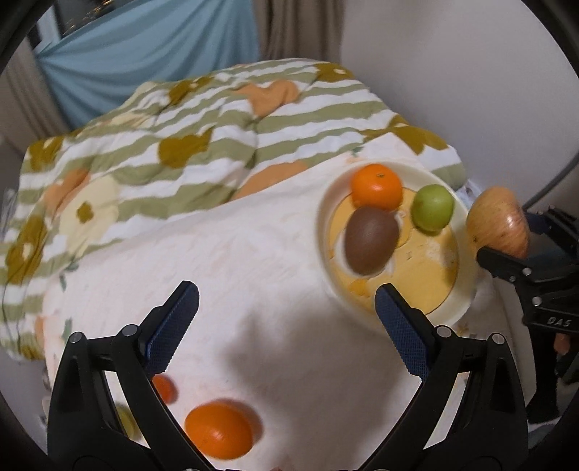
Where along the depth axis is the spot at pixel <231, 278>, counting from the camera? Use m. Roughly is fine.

0.21 meters

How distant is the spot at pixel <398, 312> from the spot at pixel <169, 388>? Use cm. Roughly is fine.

21 centimeters

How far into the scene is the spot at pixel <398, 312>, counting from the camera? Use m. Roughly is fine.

0.08 meters

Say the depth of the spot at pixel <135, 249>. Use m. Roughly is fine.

0.23 meters

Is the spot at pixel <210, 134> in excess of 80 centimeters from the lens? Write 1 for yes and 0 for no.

0

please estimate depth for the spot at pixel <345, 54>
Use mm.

931 millimeters

